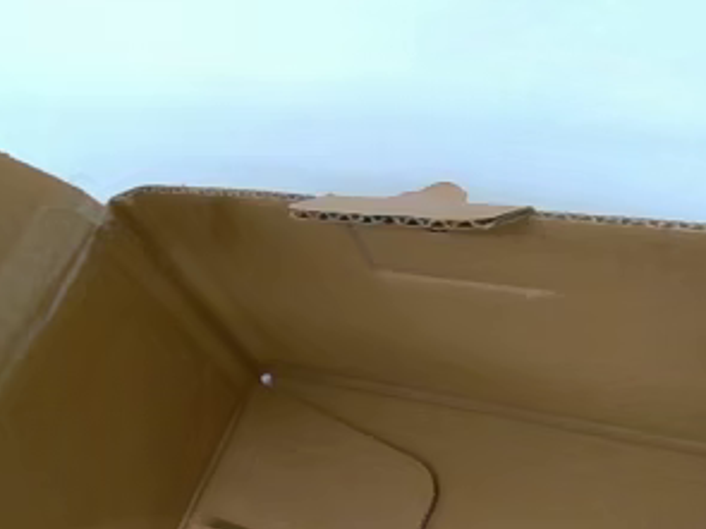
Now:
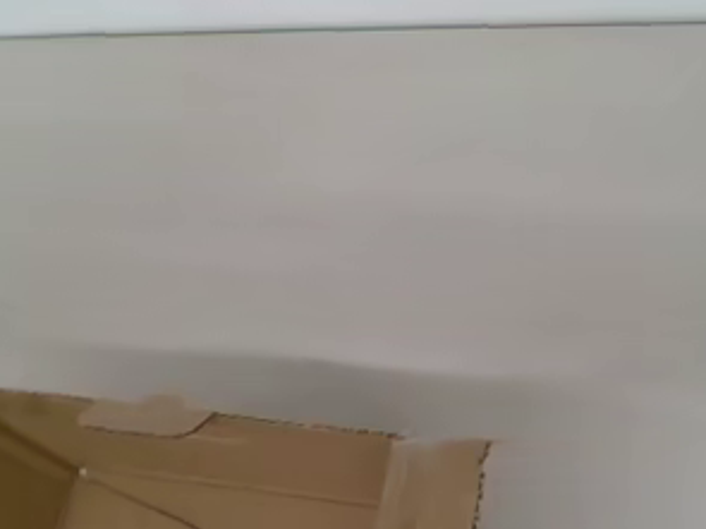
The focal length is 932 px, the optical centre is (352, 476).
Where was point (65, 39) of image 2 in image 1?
out of view
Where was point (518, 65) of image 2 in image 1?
out of view
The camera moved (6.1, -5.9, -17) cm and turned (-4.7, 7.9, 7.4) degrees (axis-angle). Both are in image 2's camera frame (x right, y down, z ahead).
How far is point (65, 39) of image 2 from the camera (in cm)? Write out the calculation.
Match in image 1: out of view, so can't triangulate
Depth ≈ 68.3 cm
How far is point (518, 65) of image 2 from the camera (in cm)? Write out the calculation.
Match in image 1: out of view, so can't triangulate
Depth ≈ 54.3 cm
